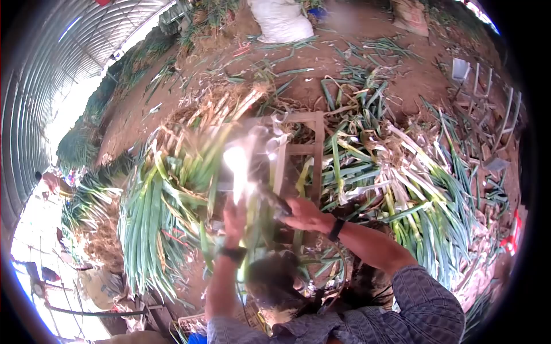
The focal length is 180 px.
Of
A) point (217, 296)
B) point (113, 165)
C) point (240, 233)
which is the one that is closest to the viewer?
point (217, 296)

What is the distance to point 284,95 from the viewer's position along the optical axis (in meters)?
1.206

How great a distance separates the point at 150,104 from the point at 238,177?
2387 mm

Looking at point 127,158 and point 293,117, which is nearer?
point 293,117

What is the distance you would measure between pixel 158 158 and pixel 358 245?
2.589 feet

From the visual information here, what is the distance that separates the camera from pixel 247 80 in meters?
1.428

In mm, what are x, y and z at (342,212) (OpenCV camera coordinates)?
(389, 235, 792)

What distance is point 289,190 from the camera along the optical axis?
0.637m

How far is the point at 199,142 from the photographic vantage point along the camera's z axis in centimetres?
75.0

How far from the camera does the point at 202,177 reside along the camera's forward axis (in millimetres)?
730

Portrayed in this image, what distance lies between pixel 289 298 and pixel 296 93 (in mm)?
1198

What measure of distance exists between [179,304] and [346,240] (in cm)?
125.2

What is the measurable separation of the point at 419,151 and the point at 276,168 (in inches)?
29.97

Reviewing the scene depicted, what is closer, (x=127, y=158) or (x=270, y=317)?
(x=270, y=317)

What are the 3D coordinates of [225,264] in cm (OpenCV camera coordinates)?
(-9.9, 25.4, 39.2)

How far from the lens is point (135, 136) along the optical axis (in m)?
1.831

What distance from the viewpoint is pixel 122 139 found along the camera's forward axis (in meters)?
1.949

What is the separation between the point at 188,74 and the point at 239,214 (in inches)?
84.02

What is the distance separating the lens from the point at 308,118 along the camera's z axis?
68.9 cm

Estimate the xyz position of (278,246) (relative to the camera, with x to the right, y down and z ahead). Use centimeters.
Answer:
(7.0, 39.2, 78.6)

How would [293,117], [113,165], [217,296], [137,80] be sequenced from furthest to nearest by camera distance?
[137,80] → [113,165] → [293,117] → [217,296]

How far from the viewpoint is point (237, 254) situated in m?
0.441
